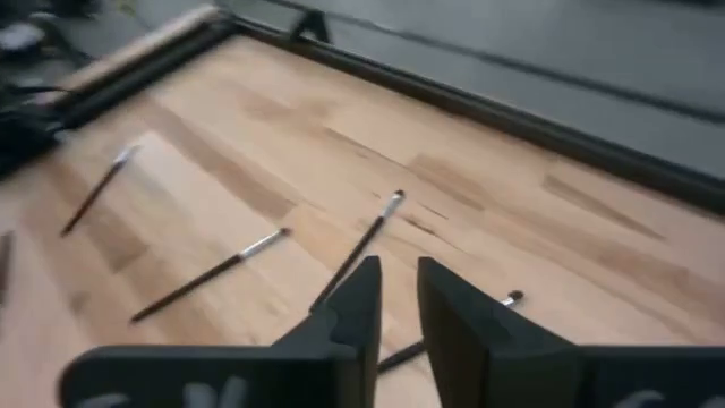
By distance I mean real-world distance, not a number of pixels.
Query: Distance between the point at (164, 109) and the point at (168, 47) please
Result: 16.1 cm
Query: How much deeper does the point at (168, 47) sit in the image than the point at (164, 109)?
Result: 8.9 cm
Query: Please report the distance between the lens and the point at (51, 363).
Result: 29.6 cm
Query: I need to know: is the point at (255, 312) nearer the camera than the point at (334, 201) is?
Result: yep
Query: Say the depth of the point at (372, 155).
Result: 39.3 cm
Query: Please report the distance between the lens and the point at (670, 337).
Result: 24.2 cm
